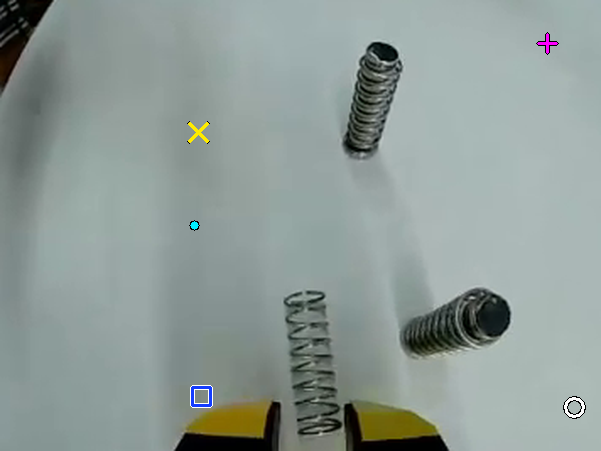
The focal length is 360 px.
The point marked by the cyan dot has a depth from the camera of 5.7 inches.
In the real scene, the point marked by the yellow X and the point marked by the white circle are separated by 8.7 inches, point to point.
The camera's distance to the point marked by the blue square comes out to 4.5 inches.
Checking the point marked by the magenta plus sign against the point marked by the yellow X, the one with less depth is the point marked by the yellow X.
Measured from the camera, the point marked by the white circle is 4.3 inches away.
